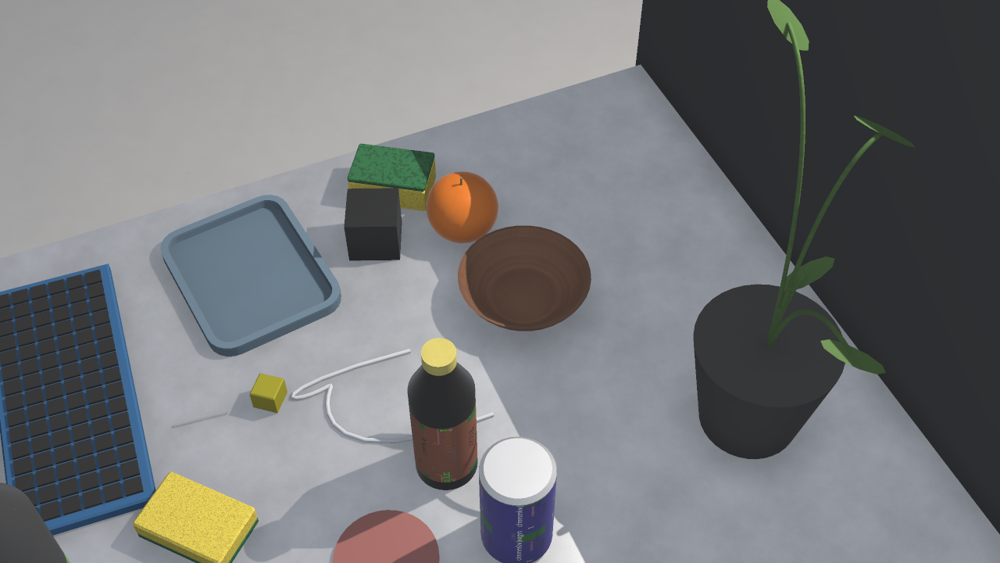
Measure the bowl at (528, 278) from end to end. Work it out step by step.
Actual span ≈ 13.9 cm
Endpoints: (458, 278), (591, 278)
Span in the image = 591 - 458 = 133 px
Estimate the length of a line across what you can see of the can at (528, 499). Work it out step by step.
Actual span ≈ 6.3 cm
Endpoints: (480, 499), (555, 499)
Span in the image = 555 - 480 = 75 px
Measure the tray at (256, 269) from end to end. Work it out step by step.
Actual span ≈ 14.8 cm
Endpoints: (186, 302), (313, 244)
Span in the image = √((313 - 186)² + (302 - 244)²) = 140 px
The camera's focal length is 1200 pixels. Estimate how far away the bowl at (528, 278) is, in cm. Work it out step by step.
Distance from the camera = focal length × actual span / span in the image = 1200 × 13.9 / 133 = 125.4 cm
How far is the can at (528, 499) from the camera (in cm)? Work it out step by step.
Distance from the camera = focal length × actual span / span in the image = 1200 × 6.3 / 75 = 100.8 cm
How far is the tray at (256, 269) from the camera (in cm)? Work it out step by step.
Distance from the camera = focal length × actual span / span in the image = 1200 × 14.8 / 140 = 126.9 cm
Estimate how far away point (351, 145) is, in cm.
240.1
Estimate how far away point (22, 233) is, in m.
2.258
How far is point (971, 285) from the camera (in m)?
1.027
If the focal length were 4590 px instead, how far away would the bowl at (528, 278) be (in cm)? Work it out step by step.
Distance from the camera = focal length × actual span / span in the image = 4590 × 13.9 / 133 = 479.7 cm
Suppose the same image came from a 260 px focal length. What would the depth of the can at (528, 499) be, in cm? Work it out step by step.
Distance from the camera = focal length × actual span / span in the image = 260 × 6.3 / 75 = 21.8 cm
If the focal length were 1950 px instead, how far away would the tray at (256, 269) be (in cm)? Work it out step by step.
Distance from the camera = focal length × actual span / span in the image = 1950 × 14.8 / 140 = 206.1 cm
